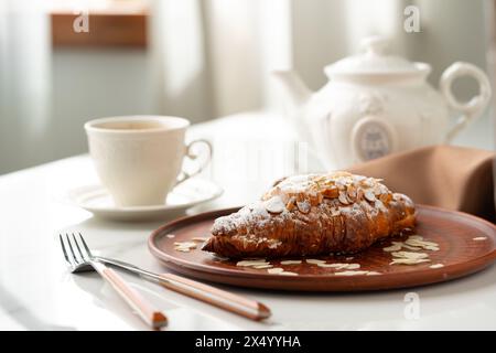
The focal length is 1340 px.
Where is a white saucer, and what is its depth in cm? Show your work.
Pixel: (144, 213)
Opposite edges: (73, 202), (220, 194)
Size in the image = √((220 − 73)² + (202 − 194)²) = 147 px
Physical size ≈ 14.4 cm
Distance from the camera = focal length × physical size / size in the image = 1340 × 14.4 / 147 = 131.3 cm
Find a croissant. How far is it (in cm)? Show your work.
Pixel: (312, 218)
Opposite edges: (208, 238), (411, 201)
Size in the image = √((411 − 208)² + (238 − 201)²) = 206 px
Physical size ≈ 16.0 cm
Distance from the camera = focal length × physical size / size in the image = 1340 × 16.0 / 206 = 104.1 cm
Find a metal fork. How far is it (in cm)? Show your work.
Pixel: (109, 275)
Opposite edges: (58, 236), (165, 324)
Size in the image = √((165 − 58)² + (324 − 236)²) = 139 px
Physical size ≈ 10.4 cm
Distance from the camera = focal length × physical size / size in the image = 1340 × 10.4 / 139 = 100.3 cm
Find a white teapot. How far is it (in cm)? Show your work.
Pixel: (379, 106)
Opposite edges: (293, 115), (489, 95)
Size in the image = √((489 − 293)² + (115 − 95)²) = 197 px
Physical size ≈ 20.0 cm
Distance from the camera = focal length × physical size / size in the image = 1340 × 20.0 / 197 = 136.0 cm
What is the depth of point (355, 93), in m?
1.36
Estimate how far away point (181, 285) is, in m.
0.98
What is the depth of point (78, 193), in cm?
131.6
